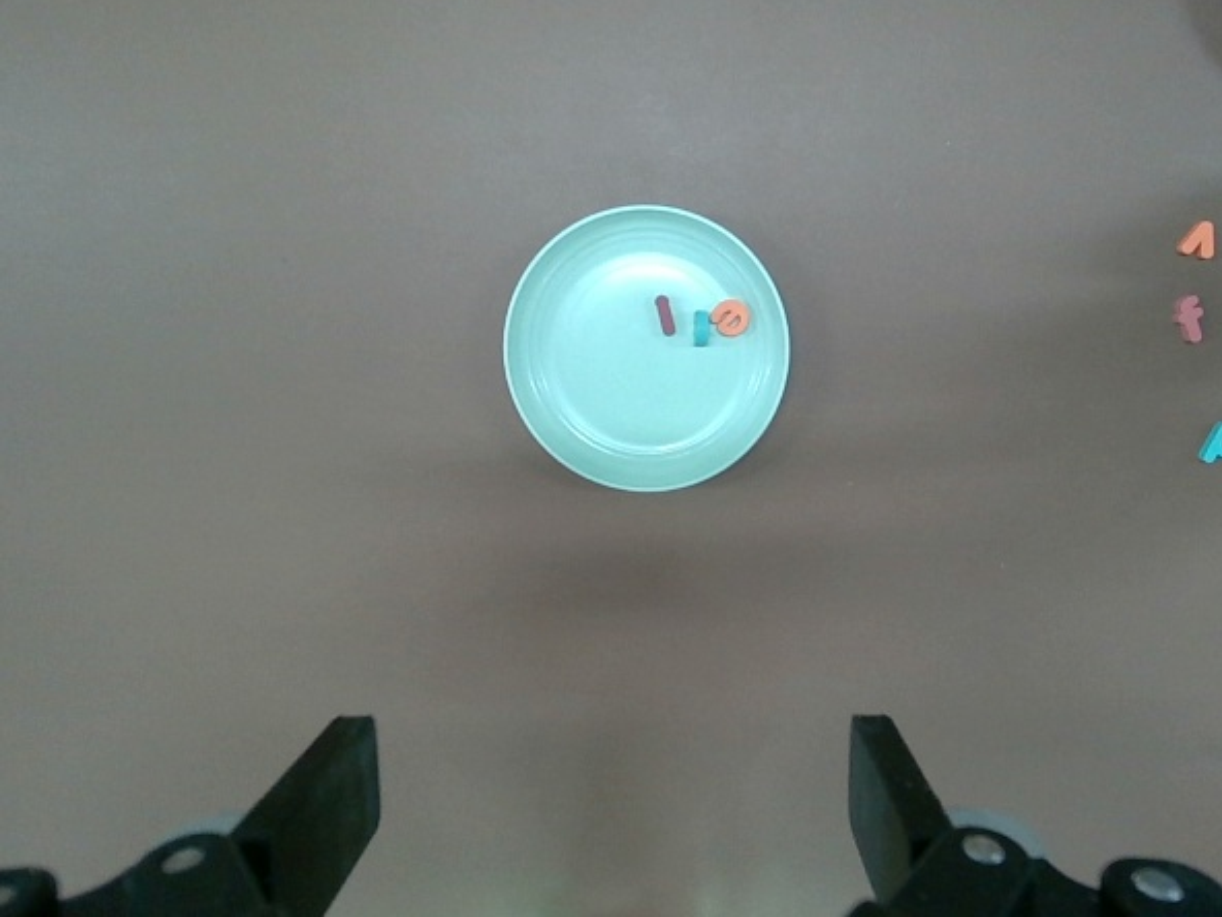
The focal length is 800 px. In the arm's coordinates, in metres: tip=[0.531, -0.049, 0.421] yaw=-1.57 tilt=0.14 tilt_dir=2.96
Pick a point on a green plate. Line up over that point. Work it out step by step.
Green plate: pixel (645, 409)
Spot straight below the gripper: (667, 386)
Error right in the image: about -0.016 m
Error up in the image: about -0.017 m
Image right, in the arm's axes = (cos(yaw), sin(yaw)) = (cos(-1.57), sin(-1.57)) = (0.001, -1.000)
Image up, in the arm's axes = (-sin(yaw), cos(yaw)) = (1.000, 0.001)
Move = error right * image right + error up * image up = -0.016 * (0.001, -1.000) + (-0.017) * (1.000, 0.001) = (-0.017, 0.016) m
Target = tip + move = (0.531, -0.049) + (-0.017, 0.016) = (0.514, -0.033) m
Distance to move = sqrt((-0.017)^2 + 0.016^2) = 0.023 m
Lined up to begin with (within 0.02 m)? 0.023 >= 0.02, so no
